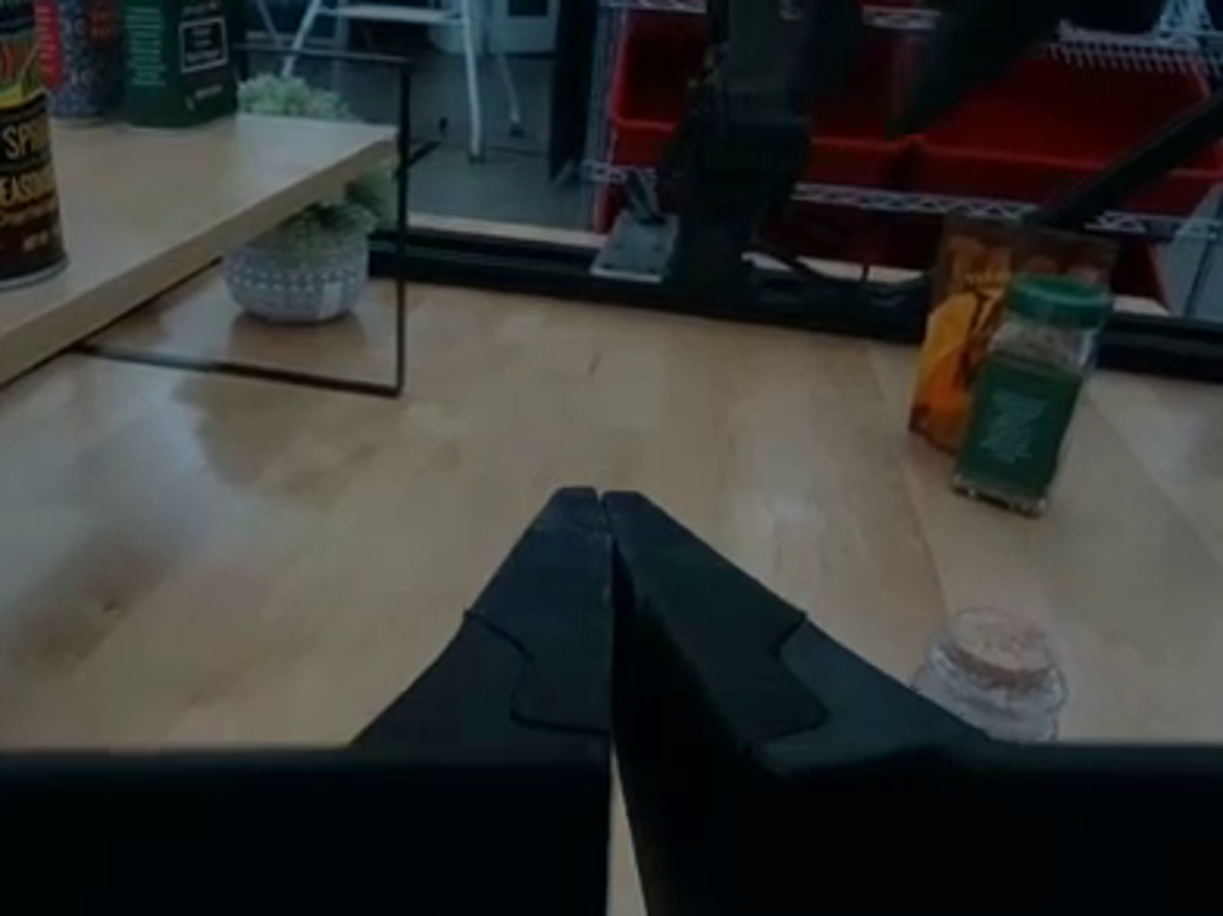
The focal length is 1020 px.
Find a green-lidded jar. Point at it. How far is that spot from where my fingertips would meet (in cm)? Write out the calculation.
Where the fingertips would meet: pixel (610, 540), depth ~ 11.0 cm
Green-lidded jar: pixel (1033, 370), depth ~ 46.2 cm
Forward = object depth - fingertip depth = 46.2 - 11.0 = 35.2 cm
Right of the fingertips ~ 22.7 cm
Down from the fingertips ~ -1.6 cm
Straight-line distance = sqrt(forward**2 + right**2 + down**2) = sqrt(35.2**2 + 22.7**2 + (-1.6)**2) = 41.9 cm
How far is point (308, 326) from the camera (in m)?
0.651
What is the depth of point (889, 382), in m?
0.628
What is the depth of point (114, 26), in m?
0.455
